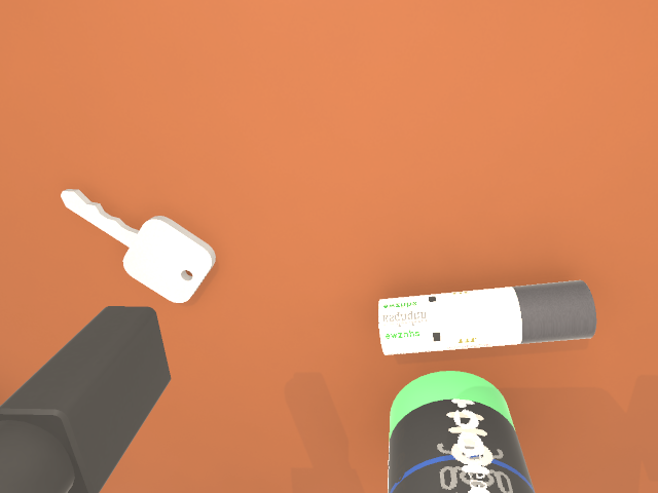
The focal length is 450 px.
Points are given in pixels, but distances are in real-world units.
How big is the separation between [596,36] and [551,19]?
0.52 inches

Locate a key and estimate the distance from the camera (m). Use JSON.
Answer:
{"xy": [152, 249], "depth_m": 0.155}

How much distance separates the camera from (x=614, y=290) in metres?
0.140

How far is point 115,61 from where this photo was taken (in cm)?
13.6

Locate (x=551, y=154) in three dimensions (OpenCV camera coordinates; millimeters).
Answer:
(66, -27, 127)

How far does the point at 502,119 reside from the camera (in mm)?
125

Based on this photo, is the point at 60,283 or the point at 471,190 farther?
the point at 60,283

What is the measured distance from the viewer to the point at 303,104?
0.133 meters

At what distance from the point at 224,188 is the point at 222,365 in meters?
0.070

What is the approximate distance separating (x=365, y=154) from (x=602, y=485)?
16.4 centimetres

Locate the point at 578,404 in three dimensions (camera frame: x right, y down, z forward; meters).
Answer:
(0.093, 0.059, 0.159)

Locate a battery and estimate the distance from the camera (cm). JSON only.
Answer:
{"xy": [487, 317], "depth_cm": 13.2}

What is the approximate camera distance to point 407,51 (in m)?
0.123

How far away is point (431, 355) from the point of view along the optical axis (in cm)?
16.0

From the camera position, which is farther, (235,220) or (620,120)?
(235,220)

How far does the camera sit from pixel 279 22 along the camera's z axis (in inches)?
4.92

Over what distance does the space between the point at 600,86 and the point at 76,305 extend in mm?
188

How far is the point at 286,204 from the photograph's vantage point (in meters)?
0.145
